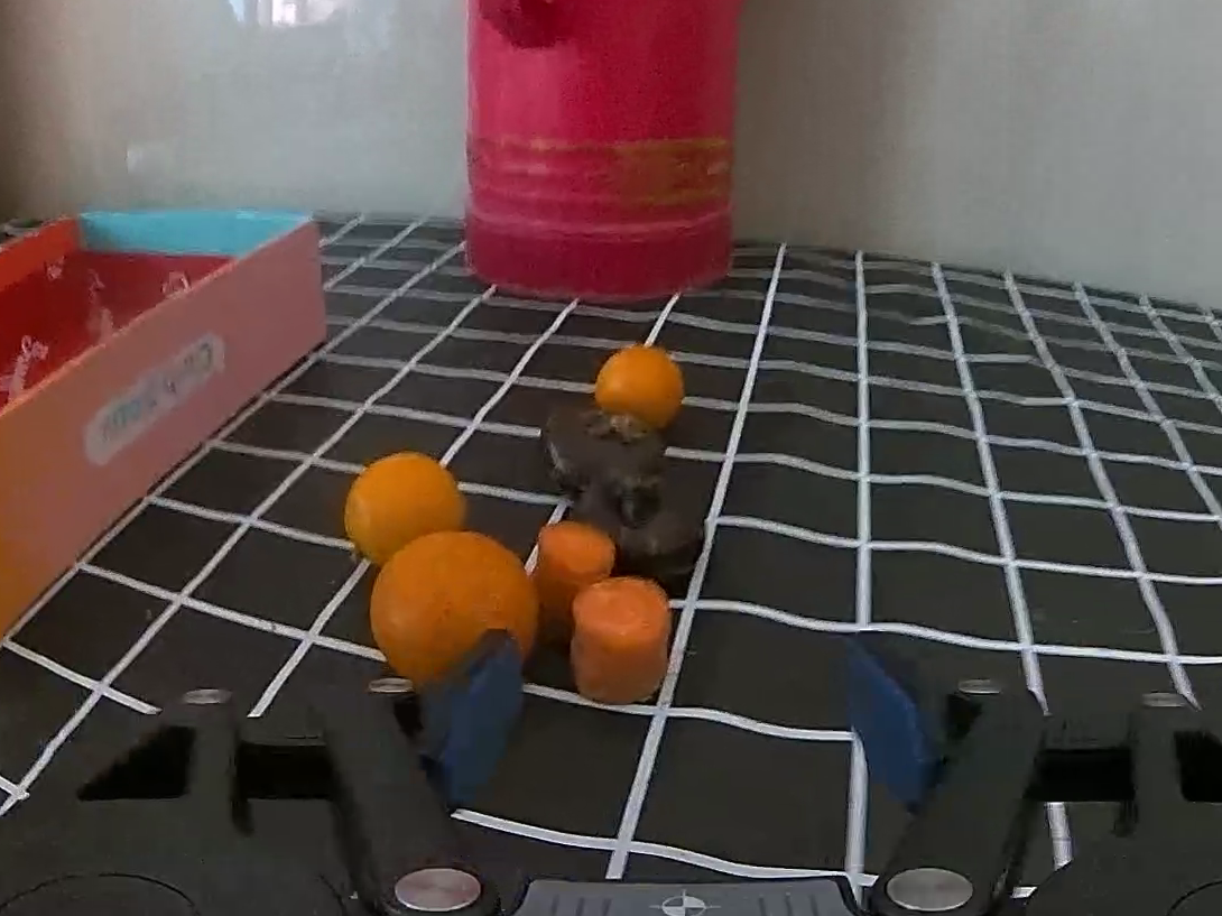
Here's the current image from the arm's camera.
Would a student be correct in claiming the camera is closer to the small orange @ (x=638, y=382) than to the cut carrot chunk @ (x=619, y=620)?
No.
Making a collage where they overlap and the real depth order is kept, which of the small orange @ (x=638, y=382) or the cut carrot chunk goes behind?
The small orange.
